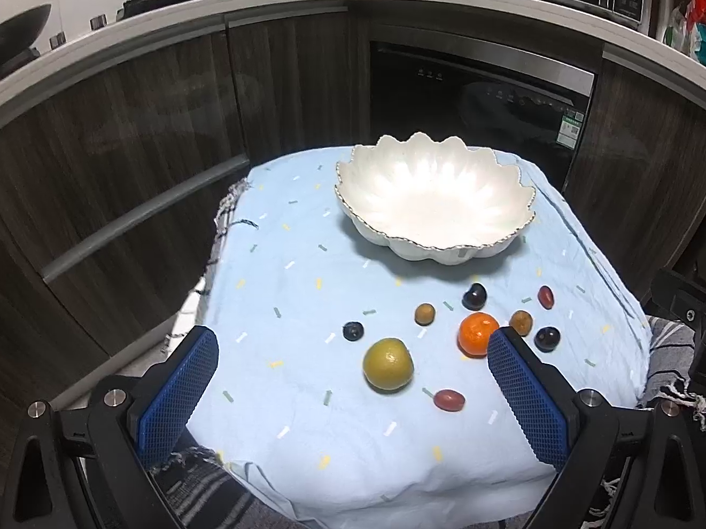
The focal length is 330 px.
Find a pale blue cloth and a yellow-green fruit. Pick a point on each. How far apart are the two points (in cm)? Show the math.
Pale blue cloth: at (370, 468), depth ≈ 22.4 cm
Yellow-green fruit: at (387, 365), depth ≈ 26.4 cm
Difference in the image plane ≈ 8.6 cm
Depth difference = 26.4 − 22.4 = 4.0 cm
Distance = √(difference in the image plane² + depth difference²) = √(8.6² + 4.0²) = 9.5 cm
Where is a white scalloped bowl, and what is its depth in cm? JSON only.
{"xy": [443, 201], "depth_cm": 49.7}
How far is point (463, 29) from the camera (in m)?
0.59
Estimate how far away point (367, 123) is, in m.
0.97
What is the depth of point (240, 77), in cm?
63.7
